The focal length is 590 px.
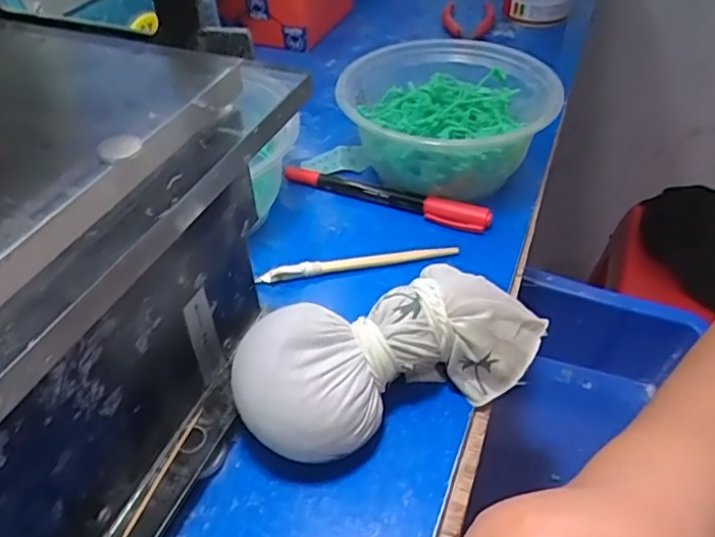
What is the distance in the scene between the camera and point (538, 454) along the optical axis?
1.324 feet

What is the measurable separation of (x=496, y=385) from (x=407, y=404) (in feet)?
0.138

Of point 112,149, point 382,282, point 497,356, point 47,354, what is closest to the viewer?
point 47,354

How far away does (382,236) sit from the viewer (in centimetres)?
35.4

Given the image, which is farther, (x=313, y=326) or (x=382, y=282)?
(x=382, y=282)

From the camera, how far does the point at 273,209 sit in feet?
1.246

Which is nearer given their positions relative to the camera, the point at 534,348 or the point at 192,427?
the point at 192,427

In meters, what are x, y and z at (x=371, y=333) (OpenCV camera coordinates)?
(0.006, 0.028, 0.253)

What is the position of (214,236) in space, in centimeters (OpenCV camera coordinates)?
(-5.6, -1.3, 23.3)

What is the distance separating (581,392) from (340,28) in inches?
16.41

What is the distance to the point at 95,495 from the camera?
21.0 centimetres

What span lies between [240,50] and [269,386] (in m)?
0.123

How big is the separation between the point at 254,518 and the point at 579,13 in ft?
1.777

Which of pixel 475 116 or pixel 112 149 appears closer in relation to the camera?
pixel 112 149

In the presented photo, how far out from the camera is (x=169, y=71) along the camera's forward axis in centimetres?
19.3

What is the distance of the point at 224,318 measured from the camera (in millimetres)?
263

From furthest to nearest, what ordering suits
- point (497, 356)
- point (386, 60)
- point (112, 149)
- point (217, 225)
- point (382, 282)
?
point (386, 60) → point (382, 282) → point (497, 356) → point (217, 225) → point (112, 149)

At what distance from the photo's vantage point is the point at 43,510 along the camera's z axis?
0.186 metres

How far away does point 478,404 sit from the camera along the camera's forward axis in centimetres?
27.3

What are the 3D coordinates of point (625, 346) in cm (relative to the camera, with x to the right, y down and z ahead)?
(19.5, 5.7, 42.9)

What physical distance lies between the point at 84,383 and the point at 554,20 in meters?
0.544

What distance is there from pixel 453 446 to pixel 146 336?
13.8 cm

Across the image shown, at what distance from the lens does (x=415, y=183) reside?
0.363m
